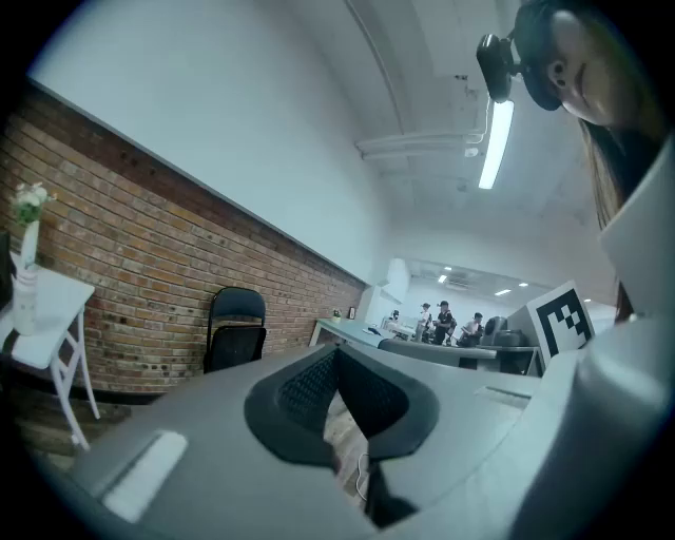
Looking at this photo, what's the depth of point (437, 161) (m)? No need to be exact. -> Point (437, 161) sits 1.66 m from the camera.
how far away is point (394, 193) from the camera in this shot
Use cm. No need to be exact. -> Point (394, 193) sits 274 cm from the camera.
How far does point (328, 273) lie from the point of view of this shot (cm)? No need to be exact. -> The range from the camera to point (328, 273) is 191 cm.
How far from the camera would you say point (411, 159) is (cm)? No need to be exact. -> Point (411, 159) appears at a camera distance of 182 cm.
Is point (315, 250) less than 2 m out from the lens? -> yes
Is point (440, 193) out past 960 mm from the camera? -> yes
